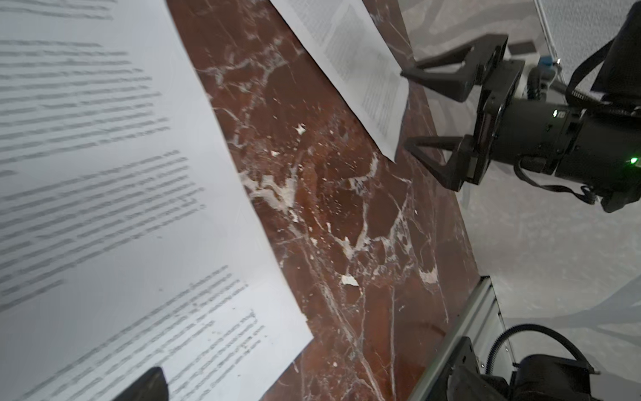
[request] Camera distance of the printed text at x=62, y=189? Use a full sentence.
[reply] From the lens, the printed text at x=62, y=189 is about 14.7 centimetres away.
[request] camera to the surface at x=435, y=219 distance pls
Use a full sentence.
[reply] The range from the camera to the surface at x=435, y=219 is 50.5 centimetres.
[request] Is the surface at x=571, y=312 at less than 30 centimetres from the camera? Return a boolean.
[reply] False
